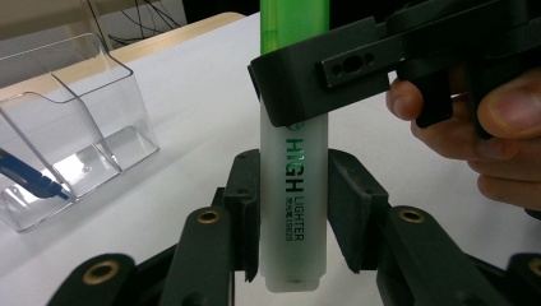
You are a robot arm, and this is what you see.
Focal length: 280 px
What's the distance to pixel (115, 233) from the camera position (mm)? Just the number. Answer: 215
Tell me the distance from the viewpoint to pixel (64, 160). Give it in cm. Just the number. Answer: 20.8
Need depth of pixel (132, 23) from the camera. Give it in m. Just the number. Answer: 1.800
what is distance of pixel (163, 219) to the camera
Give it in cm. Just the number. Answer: 22.5
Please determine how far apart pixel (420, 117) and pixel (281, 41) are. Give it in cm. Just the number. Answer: 7.4
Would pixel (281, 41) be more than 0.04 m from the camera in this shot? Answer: Yes.
